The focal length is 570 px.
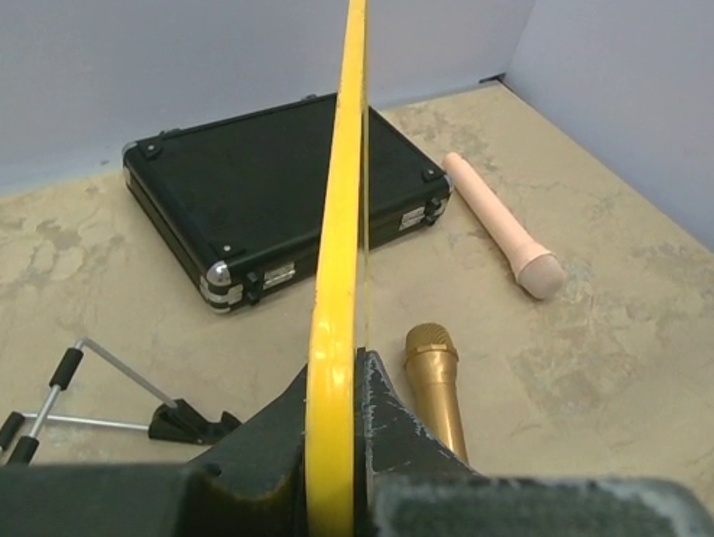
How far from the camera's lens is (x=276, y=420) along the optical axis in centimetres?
8.8

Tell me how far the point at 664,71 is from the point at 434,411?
1.964 ft

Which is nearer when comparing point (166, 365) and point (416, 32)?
point (166, 365)

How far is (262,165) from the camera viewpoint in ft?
1.930

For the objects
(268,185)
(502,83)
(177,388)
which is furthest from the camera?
(502,83)

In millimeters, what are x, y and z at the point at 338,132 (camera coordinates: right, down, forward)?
(-4, -30, 123)

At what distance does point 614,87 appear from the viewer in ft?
2.665

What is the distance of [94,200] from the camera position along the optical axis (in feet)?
1.963

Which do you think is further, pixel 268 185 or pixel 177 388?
pixel 268 185

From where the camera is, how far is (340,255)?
0.092m

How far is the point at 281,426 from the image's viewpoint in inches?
3.37

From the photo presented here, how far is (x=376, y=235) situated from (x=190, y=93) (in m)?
0.271

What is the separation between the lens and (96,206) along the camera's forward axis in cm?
59.2

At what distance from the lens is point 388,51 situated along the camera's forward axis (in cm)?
77.4

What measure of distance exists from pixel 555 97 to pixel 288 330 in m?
0.633

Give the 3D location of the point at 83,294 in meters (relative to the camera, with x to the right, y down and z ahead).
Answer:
(-0.248, 0.024, 0.519)

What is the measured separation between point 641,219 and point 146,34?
2.125ft

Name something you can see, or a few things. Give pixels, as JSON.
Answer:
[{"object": "small wire stand", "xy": [81, 398]}]
